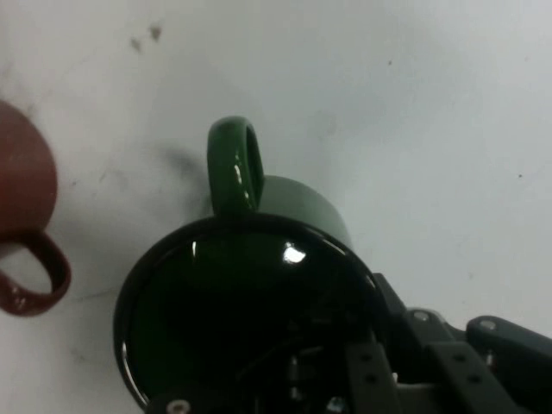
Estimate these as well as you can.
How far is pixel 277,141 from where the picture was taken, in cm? Roughly 28.4 centimetres
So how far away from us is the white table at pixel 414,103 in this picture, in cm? Roughly 28.0 centimetres
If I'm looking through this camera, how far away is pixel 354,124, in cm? Roughly 28.2 centimetres
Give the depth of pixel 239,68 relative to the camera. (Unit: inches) Roughly 10.9 inches
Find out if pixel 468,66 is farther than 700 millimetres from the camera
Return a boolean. False
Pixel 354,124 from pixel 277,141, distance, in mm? Roughly 43 millimetres
